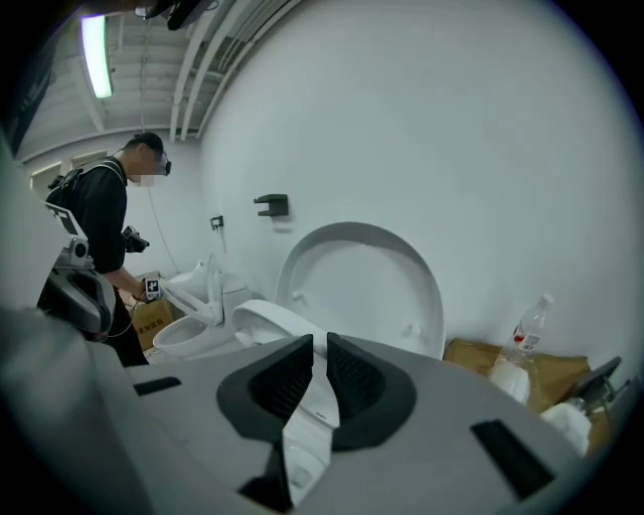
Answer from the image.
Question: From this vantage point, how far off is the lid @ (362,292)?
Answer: 270mm.

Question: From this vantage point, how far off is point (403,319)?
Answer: 228mm.

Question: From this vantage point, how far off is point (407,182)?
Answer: 356mm.

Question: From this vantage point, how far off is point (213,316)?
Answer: 828mm.

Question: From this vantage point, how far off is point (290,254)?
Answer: 322mm.

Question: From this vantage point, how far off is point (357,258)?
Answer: 272mm.

